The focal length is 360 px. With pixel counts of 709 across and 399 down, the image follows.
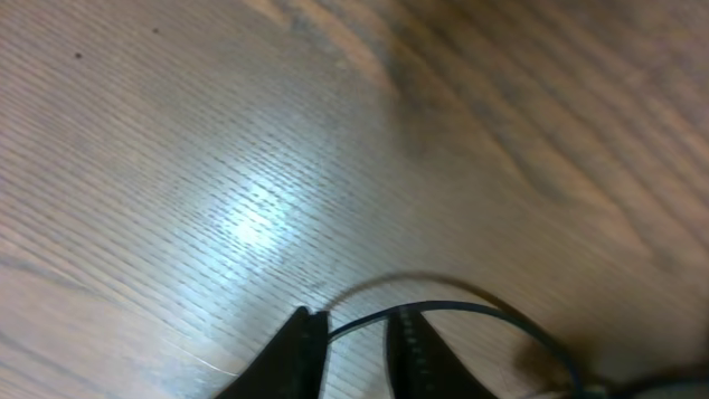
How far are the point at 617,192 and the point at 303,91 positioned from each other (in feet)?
0.542

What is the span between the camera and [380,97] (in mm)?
171

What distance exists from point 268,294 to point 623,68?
21.0 centimetres

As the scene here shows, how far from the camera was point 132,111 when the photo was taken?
177 millimetres

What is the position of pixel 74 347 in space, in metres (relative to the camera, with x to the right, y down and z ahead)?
(-0.172, 0.091, 0.223)

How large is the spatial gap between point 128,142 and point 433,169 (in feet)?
0.503

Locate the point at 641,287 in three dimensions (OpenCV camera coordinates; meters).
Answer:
(0.159, 0.049, 0.198)

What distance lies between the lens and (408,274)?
200mm

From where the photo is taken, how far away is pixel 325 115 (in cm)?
17.5

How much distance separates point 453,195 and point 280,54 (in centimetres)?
10.8

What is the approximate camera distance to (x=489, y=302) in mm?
204

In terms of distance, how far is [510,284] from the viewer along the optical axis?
0.200 meters

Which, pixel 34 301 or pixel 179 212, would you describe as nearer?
pixel 179 212

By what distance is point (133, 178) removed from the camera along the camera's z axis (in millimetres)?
187

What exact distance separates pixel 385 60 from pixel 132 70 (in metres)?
0.119

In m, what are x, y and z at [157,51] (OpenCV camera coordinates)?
(-0.092, -0.069, 0.168)

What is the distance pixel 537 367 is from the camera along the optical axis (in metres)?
0.217

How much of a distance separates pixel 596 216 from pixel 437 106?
10.2 centimetres

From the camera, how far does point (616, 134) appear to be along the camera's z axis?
6.81 inches

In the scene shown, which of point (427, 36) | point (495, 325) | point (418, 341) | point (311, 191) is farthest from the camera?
point (495, 325)

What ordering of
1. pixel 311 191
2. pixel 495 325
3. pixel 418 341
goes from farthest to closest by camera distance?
pixel 495 325, pixel 311 191, pixel 418 341

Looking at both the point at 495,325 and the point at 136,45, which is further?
the point at 495,325
